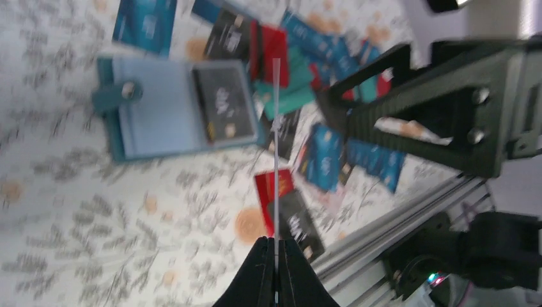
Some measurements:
Query: Which side of the blue vip card seen at 146,17, left or right from the camera's view, is nearer to the red card seen at 268,38 for a hand to reach in?
Result: Right.
Query: If you pan a magnifier downward starting at the photo's top edge, which of the black VIP card seen at 222,99 or the blue vip card seen at 146,17 does it pass over first?
Result: The blue vip card.
Query: Would nudging the blue vip card seen at 146,17 rightward in the camera's view give it more room from the red card seen at 268,38?
Result: No.
